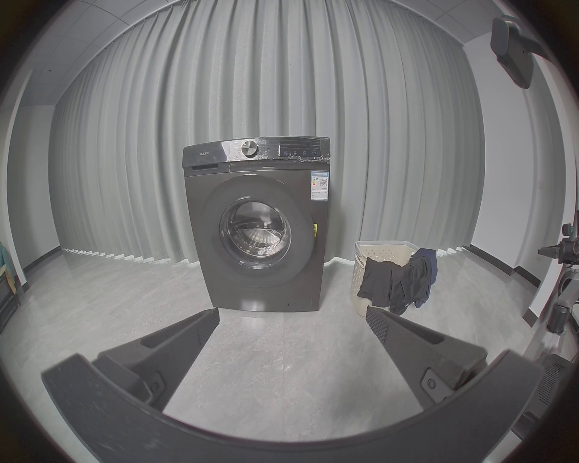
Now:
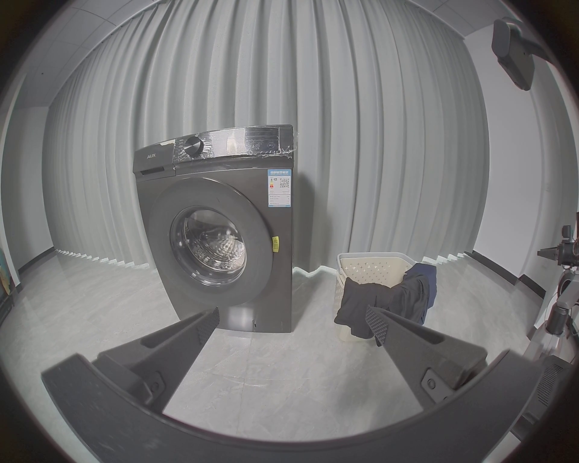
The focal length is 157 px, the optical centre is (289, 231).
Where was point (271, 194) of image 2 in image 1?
[313, 190]
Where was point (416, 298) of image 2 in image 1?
[421, 274]
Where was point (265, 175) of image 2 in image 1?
[309, 176]
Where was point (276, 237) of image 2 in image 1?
[315, 224]
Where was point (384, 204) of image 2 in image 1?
[390, 201]
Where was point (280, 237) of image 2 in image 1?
[318, 224]
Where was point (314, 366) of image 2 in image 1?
[342, 337]
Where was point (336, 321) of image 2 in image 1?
[358, 296]
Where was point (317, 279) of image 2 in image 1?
[333, 268]
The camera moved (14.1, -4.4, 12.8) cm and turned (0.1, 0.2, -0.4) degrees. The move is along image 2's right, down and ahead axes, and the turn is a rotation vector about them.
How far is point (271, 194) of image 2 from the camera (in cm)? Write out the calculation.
In image 1: (313, 190)
Lens distortion: small
Without the rotation = (313, 190) rotated by (-0.1, -0.2, 0.4) degrees = (313, 190)
Disparity in x = 313 - 271 = 42 px
Pixels from centre = 313 - 289 = 24 px
Depth = (focal length * move right - pixels from centre * move ahead) / disparity = (157 * 14.1 - 24 * 12.8) / 42 = (2213.7 - 307.2) / 42 = 1906.5 / 42 = 45.4 cm
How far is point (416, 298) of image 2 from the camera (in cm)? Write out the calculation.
In image 1: (421, 274)
Lens distortion: too large to triangulate
Estimated depth ≈ 45.0 cm
